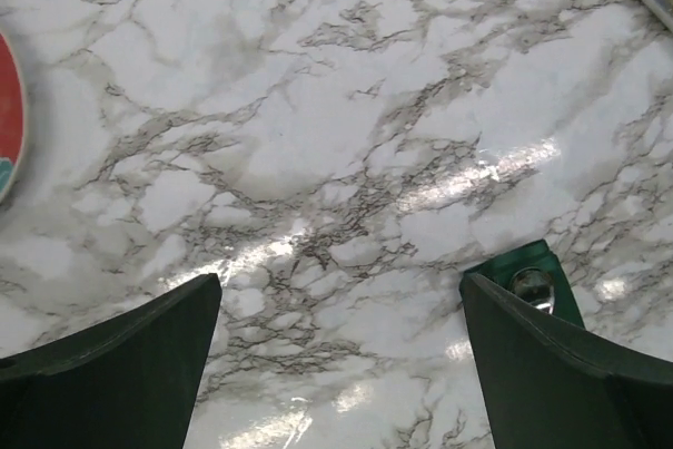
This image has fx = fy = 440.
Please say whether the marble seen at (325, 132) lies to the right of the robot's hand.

no

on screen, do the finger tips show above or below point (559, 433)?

above

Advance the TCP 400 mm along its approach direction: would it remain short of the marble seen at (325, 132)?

no

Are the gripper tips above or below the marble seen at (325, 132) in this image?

below

